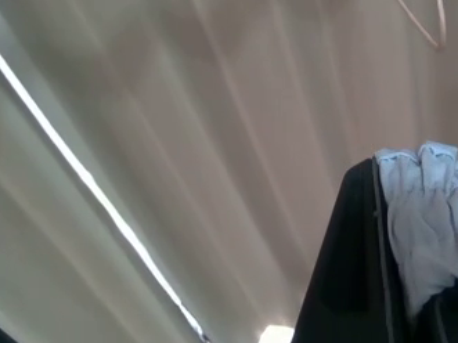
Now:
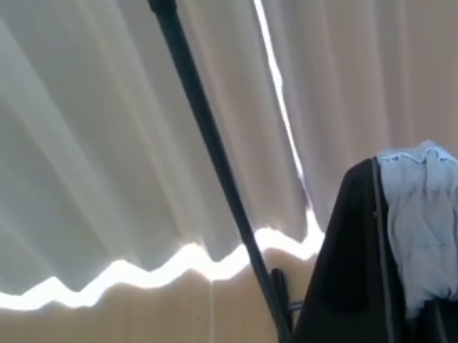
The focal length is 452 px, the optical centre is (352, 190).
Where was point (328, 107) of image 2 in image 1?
[205, 256]
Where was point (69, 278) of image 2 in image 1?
out of view
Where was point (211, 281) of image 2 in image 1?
out of view
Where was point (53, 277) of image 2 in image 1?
out of view
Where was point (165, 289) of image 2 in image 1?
out of view
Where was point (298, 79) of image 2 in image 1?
[163, 244]
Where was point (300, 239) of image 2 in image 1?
out of view
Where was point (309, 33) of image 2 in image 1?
[162, 200]
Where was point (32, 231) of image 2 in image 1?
out of view
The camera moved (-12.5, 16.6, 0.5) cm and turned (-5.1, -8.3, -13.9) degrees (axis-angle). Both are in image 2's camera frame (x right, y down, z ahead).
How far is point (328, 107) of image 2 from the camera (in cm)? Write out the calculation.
Match in image 1: (205, 256)
Lens distortion: small
Corrected for the turn = (205, 256) rotated by (5.1, 8.3, 13.9) degrees = (269, 186)
Disparity in y = 186 - 107 = 79 px
Pixels from centre = 186 - 190 = -4 px
Depth = (focal length · move down - pixels from centre · move ahead) / disparity = (452 · 16.6 - (-4) · 0.5) / 79 = (7503.2 - (-2)) / 79 = 7505.2 / 79 = 95.0 cm
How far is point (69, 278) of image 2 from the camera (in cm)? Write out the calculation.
Match in image 1: out of view, so can't triangulate
Estimated depth ≈ 104.9 cm
